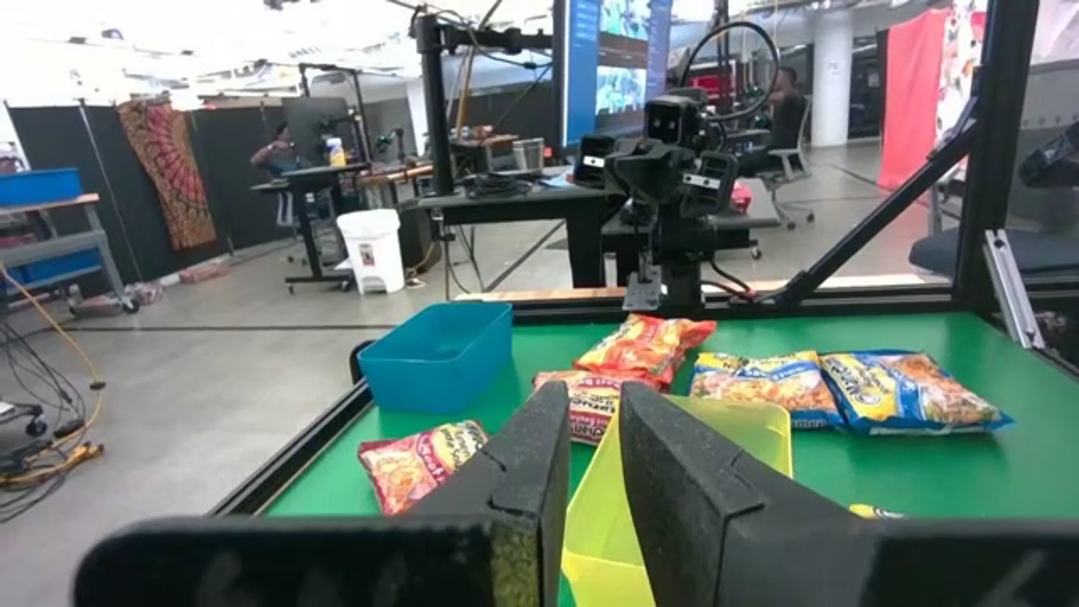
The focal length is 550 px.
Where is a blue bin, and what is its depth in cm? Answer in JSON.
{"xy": [432, 365], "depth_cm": 56.1}
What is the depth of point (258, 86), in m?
5.18
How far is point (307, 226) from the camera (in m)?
4.42
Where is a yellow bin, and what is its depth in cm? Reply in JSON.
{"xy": [762, 437], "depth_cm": 41.7}
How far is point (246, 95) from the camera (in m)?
5.27
